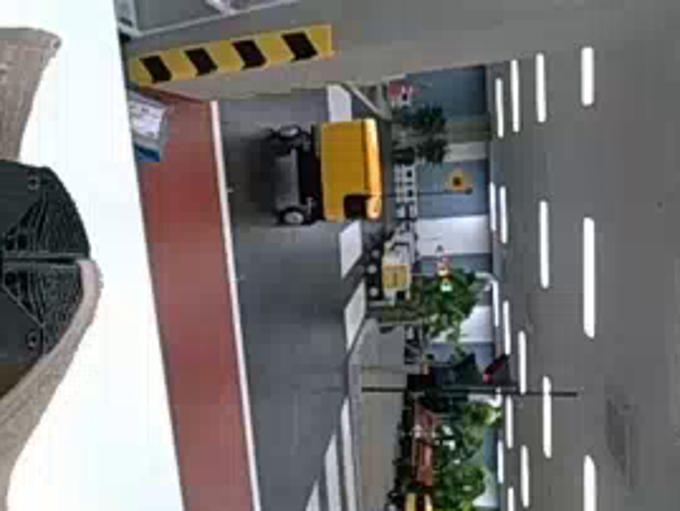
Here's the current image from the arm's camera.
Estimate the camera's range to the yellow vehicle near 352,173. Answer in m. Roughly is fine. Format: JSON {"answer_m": 4.0}
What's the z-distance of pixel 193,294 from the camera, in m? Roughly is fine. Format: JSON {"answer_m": 2.6}
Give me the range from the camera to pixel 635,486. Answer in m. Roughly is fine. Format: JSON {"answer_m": 5.0}
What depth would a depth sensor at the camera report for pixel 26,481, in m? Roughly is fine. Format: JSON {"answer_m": 0.4}
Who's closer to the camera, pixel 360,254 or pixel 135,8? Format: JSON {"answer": "pixel 135,8"}
